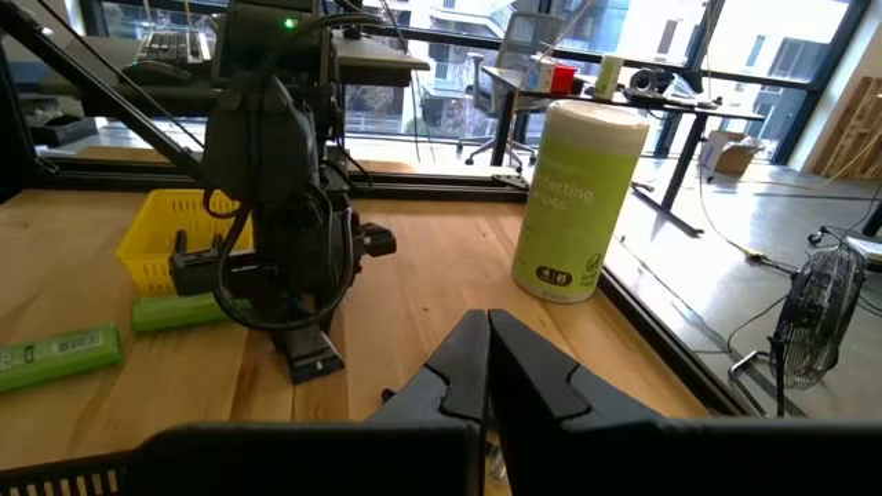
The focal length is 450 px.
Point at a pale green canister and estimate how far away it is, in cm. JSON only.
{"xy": [596, 132], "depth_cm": 42.8}
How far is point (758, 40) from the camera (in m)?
3.884
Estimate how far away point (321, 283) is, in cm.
34.1
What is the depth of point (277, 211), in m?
0.319
